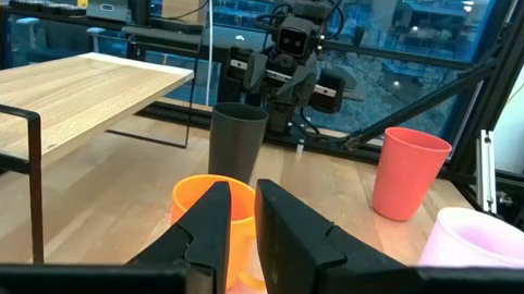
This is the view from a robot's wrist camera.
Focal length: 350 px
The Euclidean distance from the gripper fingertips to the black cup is 0.350 m.
